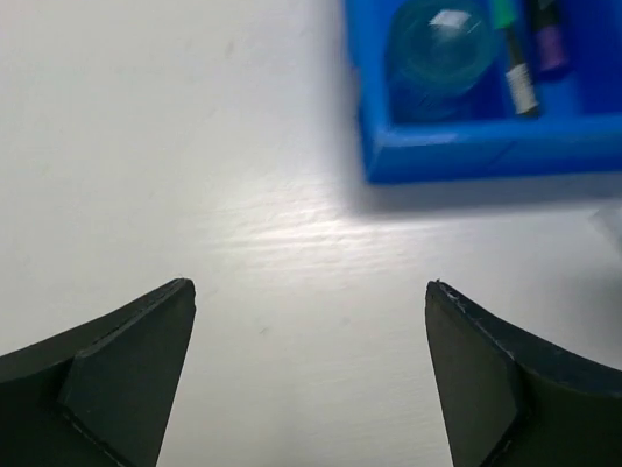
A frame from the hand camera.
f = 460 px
1. From this vantage point, how far off is the point at (412, 118) (mm)? Tell me briefly.
About 295 mm.
2. Which one's further back, the point at (156, 275) or the point at (13, 412)? Answer in a sentence.
It would be the point at (156, 275).
3. between the point at (93, 332) and the point at (39, 324) which is further from camera
Tell me briefly.
the point at (39, 324)
4. Kindly provide the distance between the point at (606, 36) and the point at (412, 118). (in mm) Tell me briefly.
Looks like 147 mm.
5. Is the point at (5, 349) out past 500 mm from the camera?
No.
